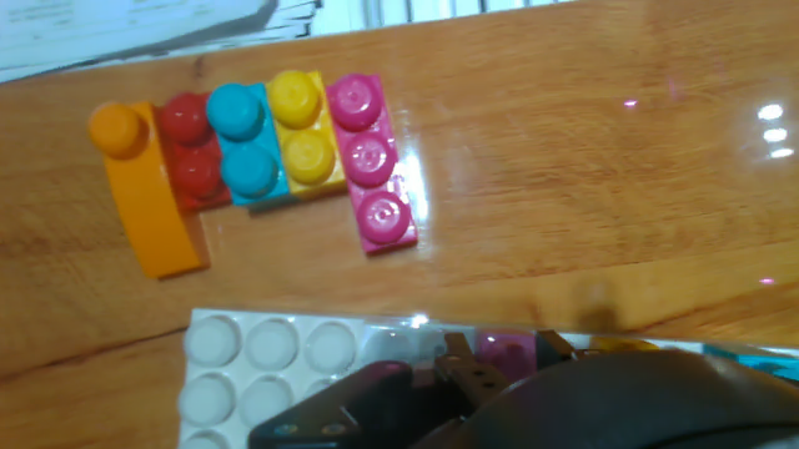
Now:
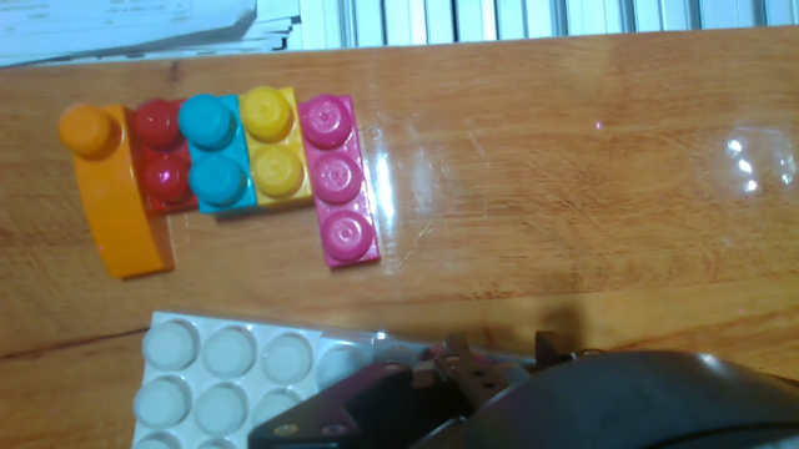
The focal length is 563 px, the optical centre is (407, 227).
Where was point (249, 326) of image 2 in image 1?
[289, 317]
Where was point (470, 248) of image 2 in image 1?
[510, 225]
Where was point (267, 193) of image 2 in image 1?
[300, 180]
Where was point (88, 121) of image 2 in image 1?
[115, 119]
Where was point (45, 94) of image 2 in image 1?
[71, 98]
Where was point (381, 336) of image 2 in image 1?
[423, 320]
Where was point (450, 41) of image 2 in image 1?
[476, 12]
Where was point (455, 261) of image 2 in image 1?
[495, 239]
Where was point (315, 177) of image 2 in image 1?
[347, 160]
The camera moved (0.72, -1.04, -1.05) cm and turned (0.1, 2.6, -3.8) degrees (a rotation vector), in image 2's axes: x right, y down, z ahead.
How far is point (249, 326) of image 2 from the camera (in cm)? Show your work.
Match in image 1: (289, 317)
Lens distortion: small
With the camera's turn undone = (289, 317) rotated by (-0.1, -2.6, 3.8) degrees = (256, 310)
Parallax in y = 310 - 326 = -16 px
Pixels from centre = 310 - 227 = 83 px
Depth = (focal length · move down - pixels from centre · move ahead) / parallax = (563 · (-1.04) - 83 · (-1.05)) / (-16) = (-585.52 - (-87.15)) / (-16) = -498.37 / (-16) = 31.1 cm
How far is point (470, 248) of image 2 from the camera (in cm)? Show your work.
Match in image 1: (510, 225)
Lens distortion: small
With the camera's turn undone = (510, 225) rotated by (-0.1, -2.6, 3.8) degrees = (484, 232)
Parallax in y = 232 - 248 = -16 px
Pixels from centre = 232 - 227 = 5 px
Depth = (focal length · move down - pixels from centre · move ahead) / parallax = (563 · (-1.04) - 5 · (-1.05)) / (-16) = (-585.52 - (-5.25)) / (-16) = -580.27 / (-16) = 36.3 cm
